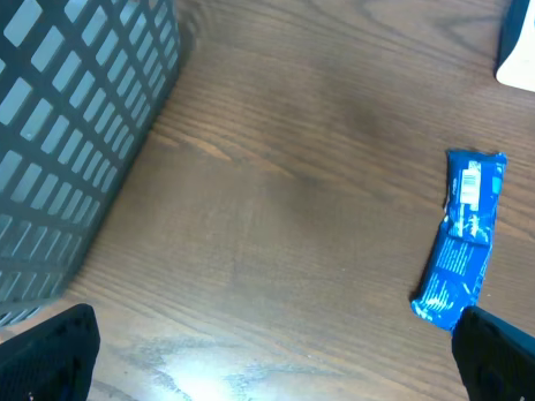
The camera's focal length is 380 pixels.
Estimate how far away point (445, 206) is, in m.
0.407
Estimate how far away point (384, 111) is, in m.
0.439
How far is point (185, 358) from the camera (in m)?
0.368
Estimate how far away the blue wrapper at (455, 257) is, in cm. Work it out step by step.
Physical size ~ 18.8 cm
Endpoints: (439, 326), (481, 154)
Size in pixels = sqrt((481 - 439)**2 + (326 - 154)**2) = 177 px
Depth = focal length * physical size / size in pixels = 380 * 18.8 / 177 = 40.4 cm
